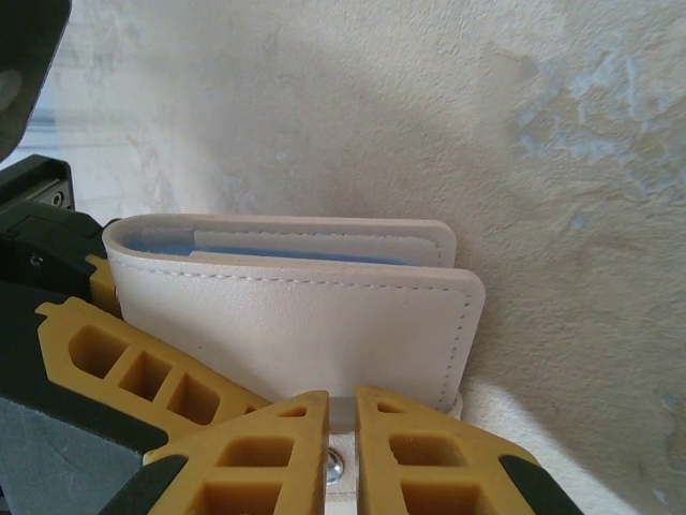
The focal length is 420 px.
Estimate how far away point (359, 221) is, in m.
0.093
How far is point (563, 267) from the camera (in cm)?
8.0
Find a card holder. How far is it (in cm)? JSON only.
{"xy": [292, 306], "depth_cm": 8.5}
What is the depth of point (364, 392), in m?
0.088
